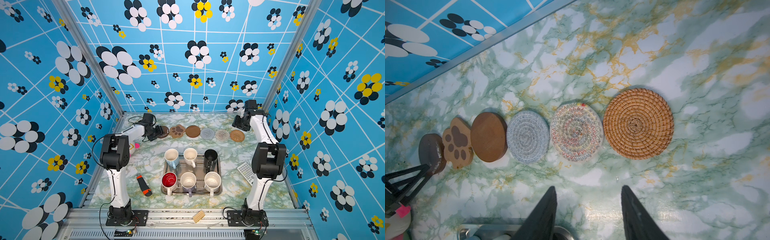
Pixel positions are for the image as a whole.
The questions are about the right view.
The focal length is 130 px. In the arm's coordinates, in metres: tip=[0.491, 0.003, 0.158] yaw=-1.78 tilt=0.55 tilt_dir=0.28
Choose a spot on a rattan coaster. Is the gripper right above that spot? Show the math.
Rattan coaster: at (638, 123)
Going straight down, the gripper lands at: (608, 150)
Offset right in the picture ≈ 0.047 m
Offset up in the picture ≈ 0.045 m
Picture right, in the arm's axes = (cos(yaw), sin(yaw)) = (cos(-1.78), sin(-1.78)) = (-0.208, -0.978)
Picture up, in the arm's axes = (-sin(yaw), cos(yaw)) = (0.978, -0.208)
Move = offset right × picture right + offset up × picture up = 0.047 × (-0.208, -0.978) + 0.045 × (0.978, -0.208) = (0.034, -0.055) m
Goal = tip + move = (0.491, 0.003) + (0.034, -0.055) = (0.525, -0.052) m
Distance to move = √(0.034² + (-0.055)²) = 0.065 m
Lined up (within 0.02 m)? 0.065 ≥ 0.02, so no
